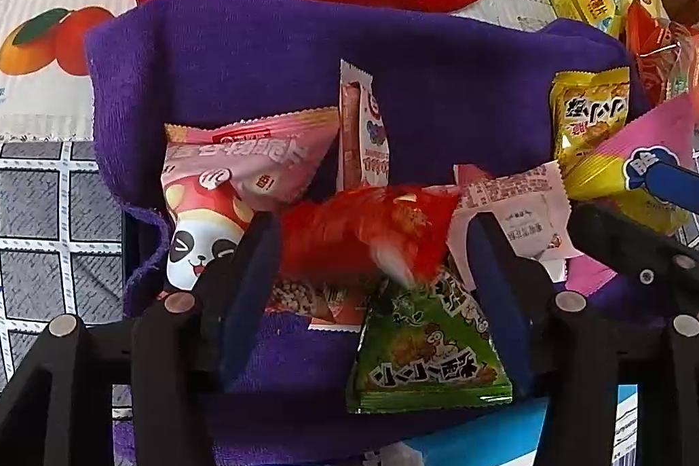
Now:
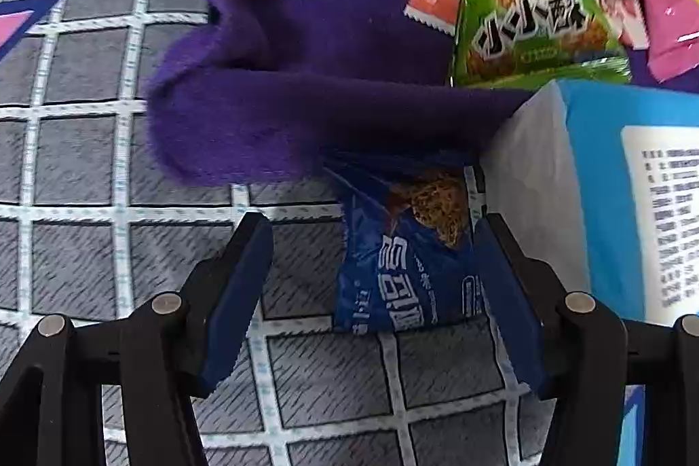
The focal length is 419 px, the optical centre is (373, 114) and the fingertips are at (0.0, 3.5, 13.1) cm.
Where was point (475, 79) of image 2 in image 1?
[372, 392]
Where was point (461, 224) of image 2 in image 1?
out of view
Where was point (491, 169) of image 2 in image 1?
[385, 454]
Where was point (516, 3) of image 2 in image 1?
[410, 365]
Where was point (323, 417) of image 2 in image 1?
out of view
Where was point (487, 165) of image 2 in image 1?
[383, 454]
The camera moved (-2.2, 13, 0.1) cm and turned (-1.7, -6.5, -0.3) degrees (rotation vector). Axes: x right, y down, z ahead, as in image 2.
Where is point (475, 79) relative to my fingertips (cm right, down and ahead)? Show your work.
Same point in image 1: (372, 392)
Lens distortion: too large to triangulate
Estimated depth: about 15.4 cm
Right of the camera = (x - centre x) * depth / focal length = (475 - 373) * 15.4 / 419 = 3.7 cm
Down from the camera = (y - centre y) * depth / focal length = (79 - 114) * 15.4 / 419 = -1.3 cm
From the fingertips = (right, down, depth) - fingertips = (3.7, -1.3, 15.4) - (0.0, 3.5, 13.1) = (3.7, -4.8, 2.3) cm
Between the fingers? no
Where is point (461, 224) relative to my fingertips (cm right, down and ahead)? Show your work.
Same point in image 1: out of view, so can't triangulate
Estimated depth: about 13.8 cm
Right of the camera: about 3.0 cm
Down from the camera: about 3.8 cm
From the fingertips = (right, down, depth) - fingertips = (3.0, 3.8, 13.8) - (0.0, 3.5, 13.1) = (3.0, 0.3, 0.7) cm
Between the fingers? maybe
